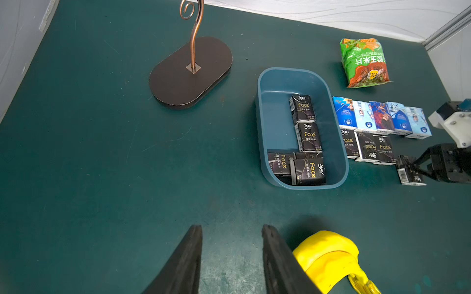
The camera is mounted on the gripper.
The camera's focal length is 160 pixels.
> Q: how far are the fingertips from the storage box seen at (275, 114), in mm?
328 mm
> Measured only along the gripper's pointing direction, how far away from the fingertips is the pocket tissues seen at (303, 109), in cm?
30.7 cm
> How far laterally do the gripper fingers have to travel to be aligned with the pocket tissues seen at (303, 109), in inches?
6.4 in to the right
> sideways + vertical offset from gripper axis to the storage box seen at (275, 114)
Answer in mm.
99 mm to the right and 31 mm down
